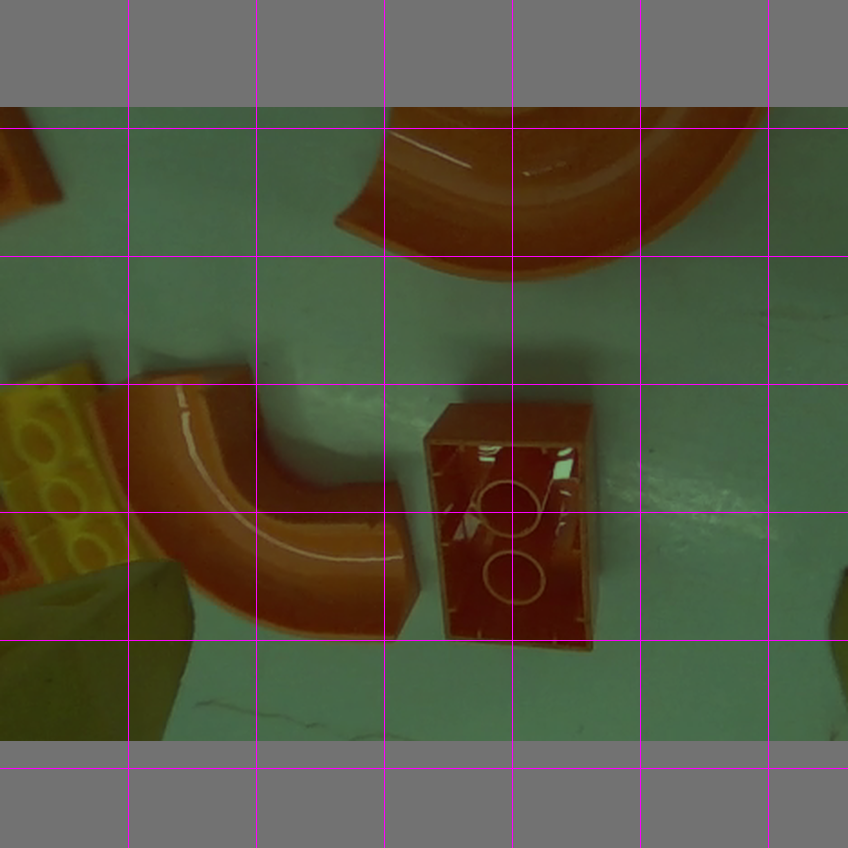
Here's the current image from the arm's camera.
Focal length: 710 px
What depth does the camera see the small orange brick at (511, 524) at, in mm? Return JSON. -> {"answer_mm": 143}
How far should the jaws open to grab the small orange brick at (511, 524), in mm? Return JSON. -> {"answer_mm": 32}
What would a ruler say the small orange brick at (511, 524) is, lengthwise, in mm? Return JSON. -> {"answer_mm": 51}
